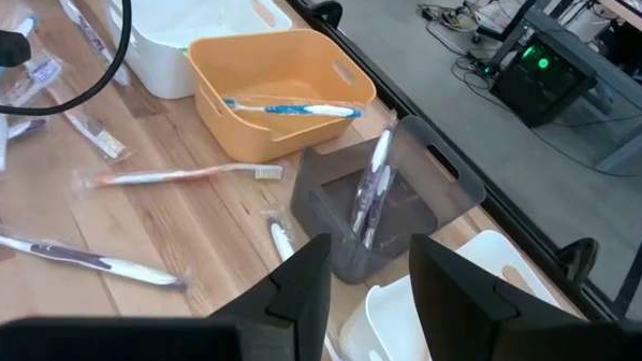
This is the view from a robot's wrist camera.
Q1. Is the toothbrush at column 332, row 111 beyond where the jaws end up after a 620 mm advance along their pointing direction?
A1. no

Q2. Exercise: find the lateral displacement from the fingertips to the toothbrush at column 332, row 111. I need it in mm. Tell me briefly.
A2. About 20 mm left.

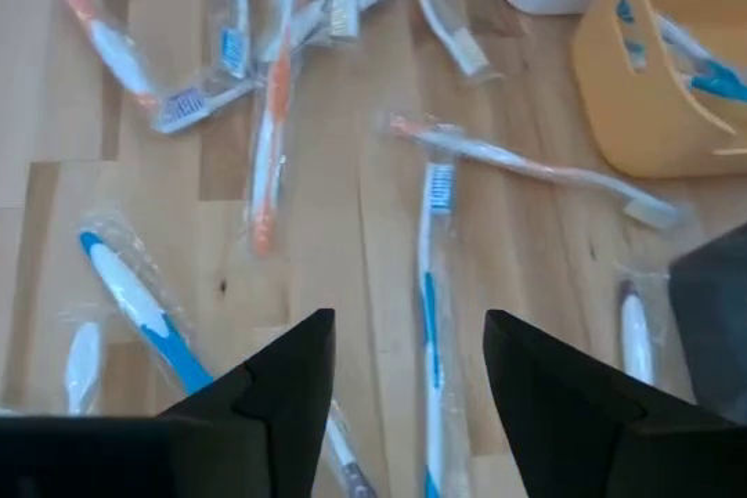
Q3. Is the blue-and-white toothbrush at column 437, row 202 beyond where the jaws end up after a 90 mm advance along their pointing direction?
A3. yes

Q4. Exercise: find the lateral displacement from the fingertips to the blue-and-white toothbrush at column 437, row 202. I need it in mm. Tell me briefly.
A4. About 28 mm right.

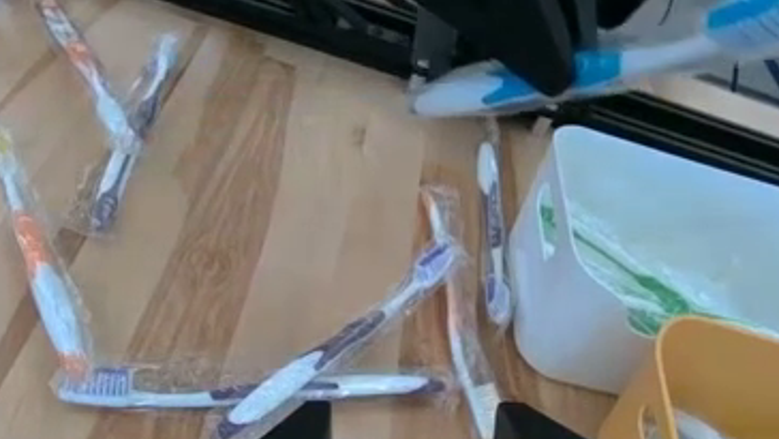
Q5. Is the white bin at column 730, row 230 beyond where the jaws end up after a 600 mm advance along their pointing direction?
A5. no

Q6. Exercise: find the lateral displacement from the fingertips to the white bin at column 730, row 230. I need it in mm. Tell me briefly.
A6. About 242 mm right.

